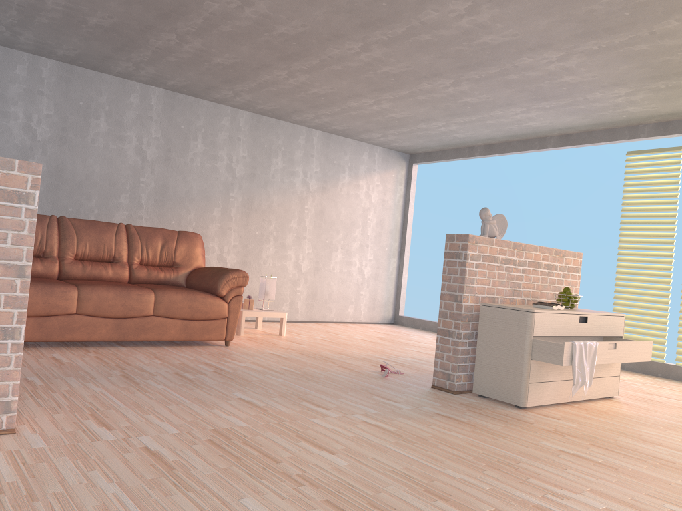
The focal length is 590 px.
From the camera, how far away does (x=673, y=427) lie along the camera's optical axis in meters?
3.50

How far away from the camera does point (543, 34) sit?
4.02 meters

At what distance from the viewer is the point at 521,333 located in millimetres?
3633

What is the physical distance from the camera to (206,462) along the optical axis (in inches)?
85.8

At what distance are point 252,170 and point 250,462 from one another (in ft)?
16.9

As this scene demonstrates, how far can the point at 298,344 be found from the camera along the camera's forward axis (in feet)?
18.1

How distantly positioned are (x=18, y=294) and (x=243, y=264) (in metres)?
4.70

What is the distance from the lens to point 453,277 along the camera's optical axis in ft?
13.0

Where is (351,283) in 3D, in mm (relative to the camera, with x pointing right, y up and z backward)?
(149, -375, -8013)

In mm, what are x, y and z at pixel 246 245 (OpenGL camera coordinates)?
(-1124, 122, -6995)

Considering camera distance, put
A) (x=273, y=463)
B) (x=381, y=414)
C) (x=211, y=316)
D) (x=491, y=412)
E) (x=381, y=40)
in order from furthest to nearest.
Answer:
(x=211, y=316), (x=381, y=40), (x=491, y=412), (x=381, y=414), (x=273, y=463)

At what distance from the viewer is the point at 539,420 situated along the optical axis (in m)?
3.36

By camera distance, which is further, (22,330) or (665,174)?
(665,174)

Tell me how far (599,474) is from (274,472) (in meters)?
1.37

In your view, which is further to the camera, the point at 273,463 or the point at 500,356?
the point at 500,356

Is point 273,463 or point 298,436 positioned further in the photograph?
point 298,436

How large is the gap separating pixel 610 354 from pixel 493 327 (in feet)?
2.48

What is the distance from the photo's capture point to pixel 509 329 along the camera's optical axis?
3.70 metres

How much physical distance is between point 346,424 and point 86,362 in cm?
189

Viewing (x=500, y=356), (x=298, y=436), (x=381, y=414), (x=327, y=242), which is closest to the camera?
(x=298, y=436)

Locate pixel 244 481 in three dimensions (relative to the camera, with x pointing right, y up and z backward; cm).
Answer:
(-33, -78, -203)

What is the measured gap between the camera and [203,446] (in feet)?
7.71

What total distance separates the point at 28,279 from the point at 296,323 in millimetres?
5226
